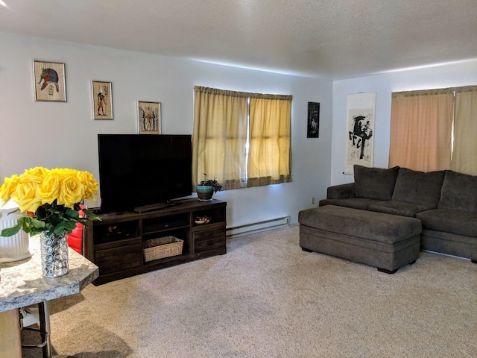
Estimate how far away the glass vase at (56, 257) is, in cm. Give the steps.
Edges: (53, 233), (55, 277)
Actual size: about 17.9 cm
Apparent size = sqrt((55 - 53)^2 + (277 - 233)^2) = 44 px
Focal length: about 380 px
Distance = focal length * actual size / apparent size = 380 * 17.9 / 44 = 154.6 cm
